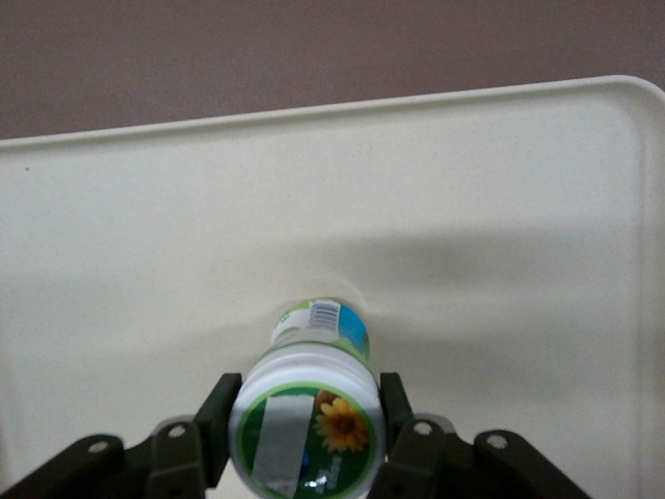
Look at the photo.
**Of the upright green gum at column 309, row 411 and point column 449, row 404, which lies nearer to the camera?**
the upright green gum at column 309, row 411

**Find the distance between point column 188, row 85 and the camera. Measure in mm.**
204 millimetres

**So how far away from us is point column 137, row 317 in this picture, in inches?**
8.7 inches

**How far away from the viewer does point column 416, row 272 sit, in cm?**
21.4 centimetres

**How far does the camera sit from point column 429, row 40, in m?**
0.198 metres

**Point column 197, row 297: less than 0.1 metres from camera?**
nope

